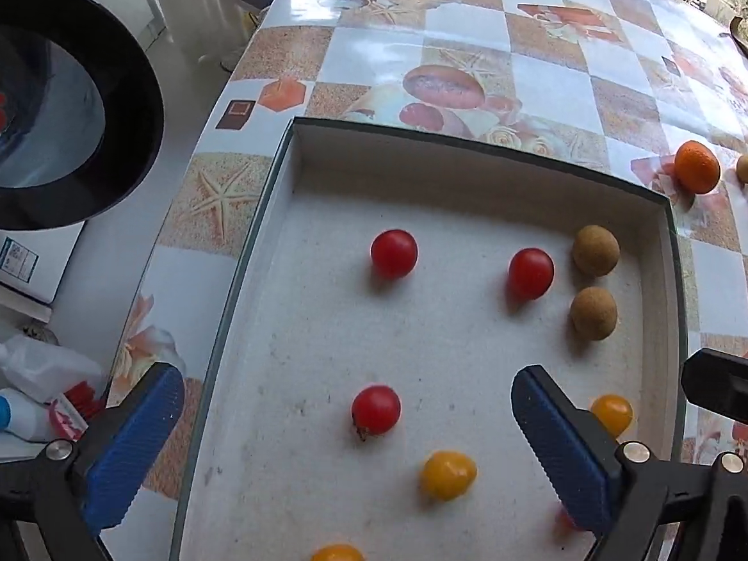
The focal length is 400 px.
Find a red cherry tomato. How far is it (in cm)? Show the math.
Pixel: (393, 250)
Endpoints: (386, 230), (402, 276)
Size in the image = sqrt((402 - 386)^2 + (276 - 230)^2) = 49 px
True size: about 2.1 cm
Depth = focal length * true size / size in the image = 400 * 2.1 / 49 = 17.1 cm
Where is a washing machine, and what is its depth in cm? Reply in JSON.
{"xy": [23, 120], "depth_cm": 55.0}
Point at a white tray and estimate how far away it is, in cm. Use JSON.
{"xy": [283, 481], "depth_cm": 15.0}
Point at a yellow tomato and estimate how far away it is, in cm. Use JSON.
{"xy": [450, 472], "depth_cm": 13.3}
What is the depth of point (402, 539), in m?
0.14
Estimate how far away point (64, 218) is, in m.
0.58
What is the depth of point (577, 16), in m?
0.27
